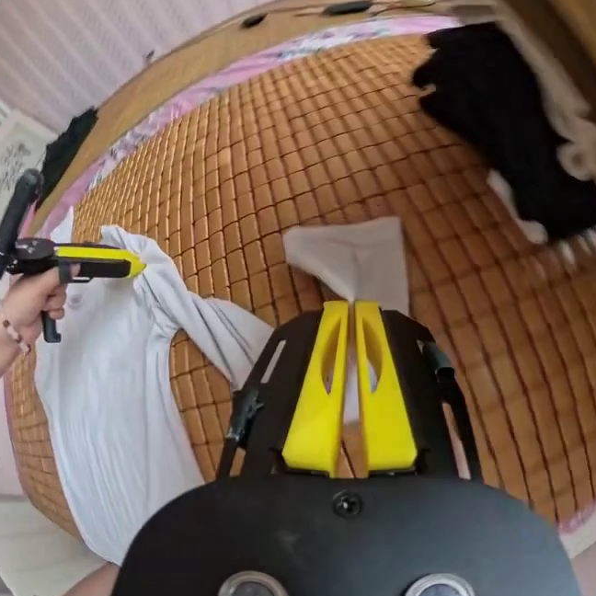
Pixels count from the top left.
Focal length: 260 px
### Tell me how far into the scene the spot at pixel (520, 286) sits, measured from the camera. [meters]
It's roughly 0.173 m from the lens.

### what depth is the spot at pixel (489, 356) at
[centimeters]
Its depth is about 17.0 cm.

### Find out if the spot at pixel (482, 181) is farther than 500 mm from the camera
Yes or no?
No.

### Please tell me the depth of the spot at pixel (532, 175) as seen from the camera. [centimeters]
I'd say 14.2 cm.

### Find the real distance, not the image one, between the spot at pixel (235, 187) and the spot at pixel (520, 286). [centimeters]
Estimated: 34.3 cm.

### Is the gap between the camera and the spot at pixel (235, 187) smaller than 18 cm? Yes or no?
No.

